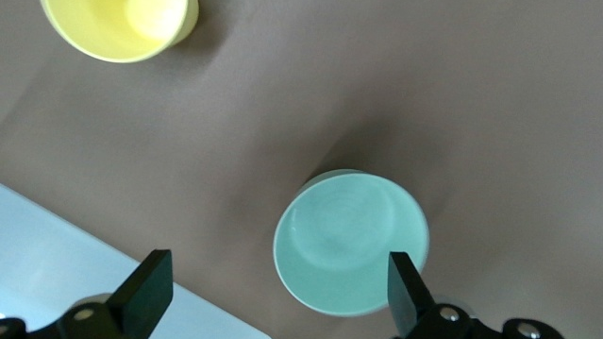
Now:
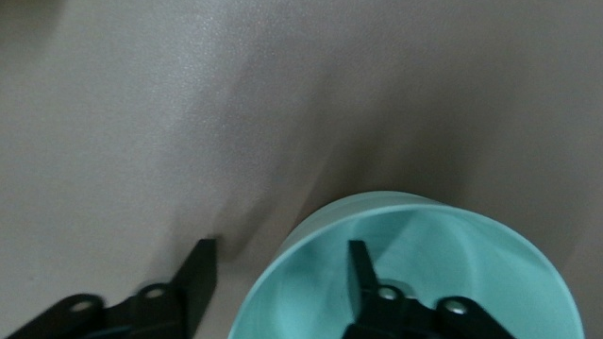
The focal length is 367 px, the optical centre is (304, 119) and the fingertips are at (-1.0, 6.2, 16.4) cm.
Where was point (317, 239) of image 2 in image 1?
[314, 189]
